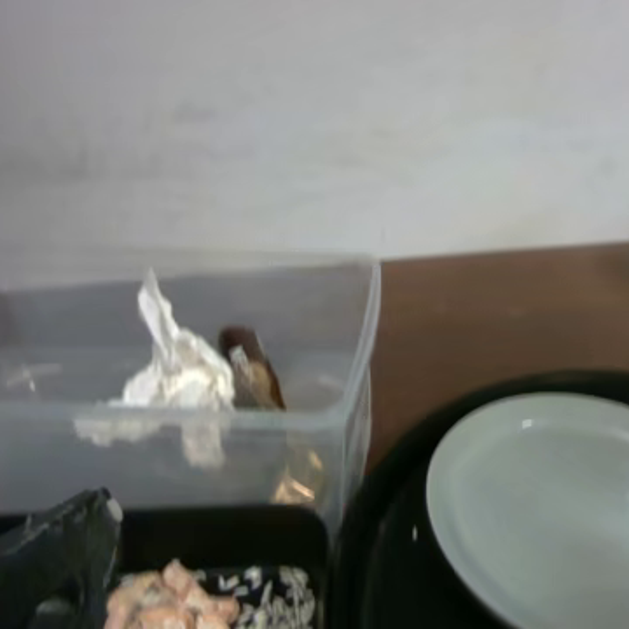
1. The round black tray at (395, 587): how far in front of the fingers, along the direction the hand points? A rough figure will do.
about 0.13 metres
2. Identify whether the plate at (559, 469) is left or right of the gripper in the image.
right
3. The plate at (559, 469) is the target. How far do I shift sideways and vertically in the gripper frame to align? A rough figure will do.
right by 0.10 metres, then down by 0.18 metres
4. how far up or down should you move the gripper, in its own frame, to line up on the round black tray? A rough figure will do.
down by 0.19 metres
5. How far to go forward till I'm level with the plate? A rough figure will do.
about 0.22 metres
